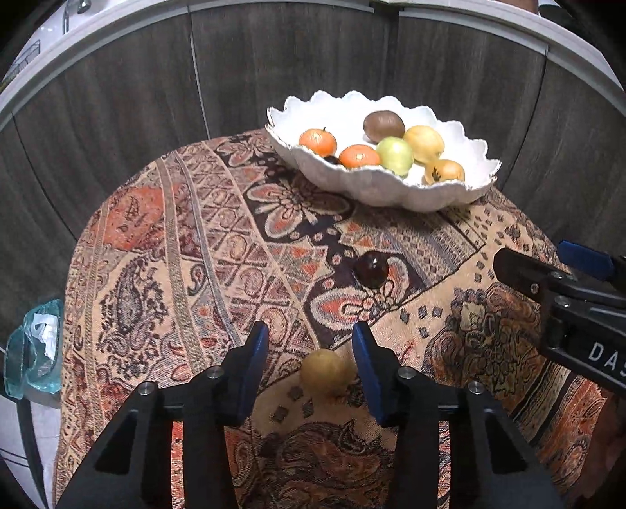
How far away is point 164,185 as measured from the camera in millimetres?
265

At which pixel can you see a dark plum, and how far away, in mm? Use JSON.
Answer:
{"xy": [371, 268], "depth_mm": 167}

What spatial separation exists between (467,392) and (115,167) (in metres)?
0.571

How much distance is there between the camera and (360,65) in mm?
411

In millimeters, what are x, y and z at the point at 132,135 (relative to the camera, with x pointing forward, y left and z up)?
(310, 336, 246)

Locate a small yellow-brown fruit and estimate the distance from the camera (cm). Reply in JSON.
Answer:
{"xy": [327, 371], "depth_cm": 12.2}

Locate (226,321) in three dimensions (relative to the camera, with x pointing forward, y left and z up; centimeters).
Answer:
(15.9, 5.9, -3.9)

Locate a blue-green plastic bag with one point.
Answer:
(32,352)

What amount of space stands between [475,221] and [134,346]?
0.351 meters

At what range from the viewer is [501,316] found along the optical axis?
15.5 centimetres

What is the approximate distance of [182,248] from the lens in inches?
7.83

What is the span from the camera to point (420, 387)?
2.66 inches

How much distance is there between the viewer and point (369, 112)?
1.065 feet

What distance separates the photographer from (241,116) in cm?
40.6

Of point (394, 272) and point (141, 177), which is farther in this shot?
point (141, 177)

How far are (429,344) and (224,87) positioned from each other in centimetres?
50.2

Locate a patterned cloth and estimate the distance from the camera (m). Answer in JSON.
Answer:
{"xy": [188, 251], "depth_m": 0.197}

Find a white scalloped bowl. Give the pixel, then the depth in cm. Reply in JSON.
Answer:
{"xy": [394, 195], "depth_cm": 17.9}

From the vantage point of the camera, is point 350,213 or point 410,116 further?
point 410,116

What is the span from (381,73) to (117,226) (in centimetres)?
64.3

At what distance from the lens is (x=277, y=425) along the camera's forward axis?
117mm

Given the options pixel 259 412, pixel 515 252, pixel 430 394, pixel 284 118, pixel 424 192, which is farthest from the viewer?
pixel 284 118
